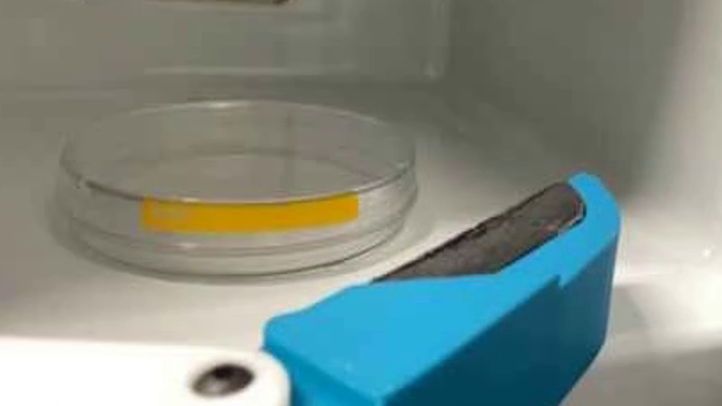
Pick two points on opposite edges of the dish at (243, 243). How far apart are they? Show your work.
Actual span ≈ 8.5 cm
Edge pixels: (56, 188), (416, 188)
Apparent span = 416 - 56 = 360 px
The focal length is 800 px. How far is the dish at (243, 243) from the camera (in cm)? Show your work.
Distance = focal length · actual span / apparent span = 800 · 8.5 / 360 = 18.9 cm
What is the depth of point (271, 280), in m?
0.173
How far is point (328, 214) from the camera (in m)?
0.180
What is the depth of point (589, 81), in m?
0.264
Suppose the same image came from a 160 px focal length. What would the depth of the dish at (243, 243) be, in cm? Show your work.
Distance = focal length · actual span / apparent span = 160 · 8.5 / 360 = 3.8 cm
